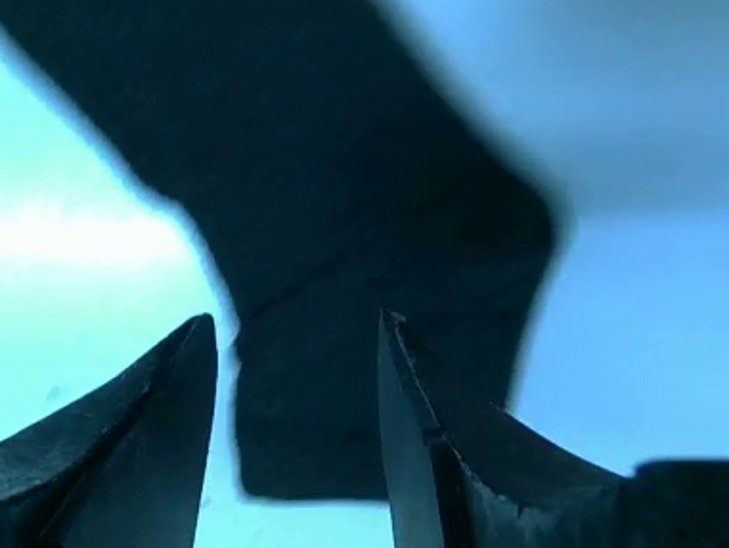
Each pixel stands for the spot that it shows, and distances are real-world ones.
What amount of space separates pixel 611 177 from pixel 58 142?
6.50 inches

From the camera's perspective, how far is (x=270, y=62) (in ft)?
0.694

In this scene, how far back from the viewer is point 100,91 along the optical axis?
21.3 centimetres

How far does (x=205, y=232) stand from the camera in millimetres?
229

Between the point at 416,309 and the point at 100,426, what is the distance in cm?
15.7

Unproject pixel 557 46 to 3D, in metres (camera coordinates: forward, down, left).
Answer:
(0.212, -0.064, -0.054)

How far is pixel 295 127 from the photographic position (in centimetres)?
21.8

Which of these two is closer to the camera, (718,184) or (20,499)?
(20,499)

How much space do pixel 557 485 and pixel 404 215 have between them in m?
0.161

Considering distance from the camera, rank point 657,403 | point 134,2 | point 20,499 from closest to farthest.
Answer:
point 20,499, point 134,2, point 657,403

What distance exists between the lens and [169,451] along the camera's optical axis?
10.7 cm

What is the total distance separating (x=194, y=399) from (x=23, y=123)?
13.3 cm

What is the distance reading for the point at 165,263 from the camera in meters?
0.233

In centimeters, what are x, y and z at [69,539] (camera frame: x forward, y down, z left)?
(6.8, 2.4, 2.7)

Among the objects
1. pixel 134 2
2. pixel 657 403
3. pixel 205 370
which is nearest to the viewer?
pixel 205 370

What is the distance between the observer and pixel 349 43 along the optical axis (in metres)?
0.210

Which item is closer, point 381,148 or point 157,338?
point 381,148

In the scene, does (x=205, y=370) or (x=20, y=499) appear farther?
(x=205, y=370)

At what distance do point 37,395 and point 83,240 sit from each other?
5.9cm

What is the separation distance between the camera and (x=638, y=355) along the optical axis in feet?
0.812

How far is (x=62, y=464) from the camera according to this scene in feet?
0.256

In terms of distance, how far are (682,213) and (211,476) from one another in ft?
0.576

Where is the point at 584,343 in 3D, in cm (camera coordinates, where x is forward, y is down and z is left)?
(24.6, 2.2, -7.0)
